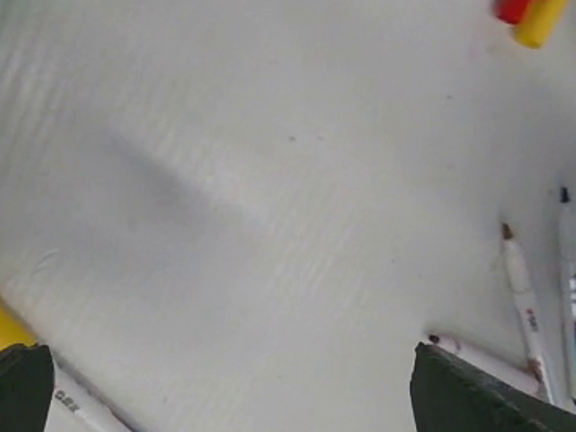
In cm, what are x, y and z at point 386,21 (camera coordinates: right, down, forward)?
(3.2, -6.4, 21.8)

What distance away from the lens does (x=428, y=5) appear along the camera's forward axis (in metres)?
0.225

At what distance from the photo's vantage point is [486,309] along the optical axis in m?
0.288

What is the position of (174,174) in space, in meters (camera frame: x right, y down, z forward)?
(-0.035, -0.013, 0.194)

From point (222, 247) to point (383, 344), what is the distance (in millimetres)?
92

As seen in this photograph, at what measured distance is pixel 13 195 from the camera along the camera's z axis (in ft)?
0.559

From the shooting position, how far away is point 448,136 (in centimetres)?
24.6

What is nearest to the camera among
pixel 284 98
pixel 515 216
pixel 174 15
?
pixel 174 15

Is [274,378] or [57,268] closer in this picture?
[57,268]

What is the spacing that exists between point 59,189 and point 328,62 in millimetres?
96

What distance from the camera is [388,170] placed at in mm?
237

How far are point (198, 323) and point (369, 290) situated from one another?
0.239 feet

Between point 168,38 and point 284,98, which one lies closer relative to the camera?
point 168,38

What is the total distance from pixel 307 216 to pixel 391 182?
3.7 cm

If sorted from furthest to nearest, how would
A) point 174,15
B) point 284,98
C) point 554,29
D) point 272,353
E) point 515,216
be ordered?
1. point 515,216
2. point 554,29
3. point 272,353
4. point 284,98
5. point 174,15

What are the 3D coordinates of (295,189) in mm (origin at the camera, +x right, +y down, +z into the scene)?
(2, -9, 218)

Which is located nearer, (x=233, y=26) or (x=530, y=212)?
(x=233, y=26)

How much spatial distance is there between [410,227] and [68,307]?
13.4 centimetres

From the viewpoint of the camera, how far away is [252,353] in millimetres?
228

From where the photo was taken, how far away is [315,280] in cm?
23.4

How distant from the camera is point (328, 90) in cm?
21.4

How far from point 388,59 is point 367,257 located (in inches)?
2.84

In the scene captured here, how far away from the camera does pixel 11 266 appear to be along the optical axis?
0.575 ft
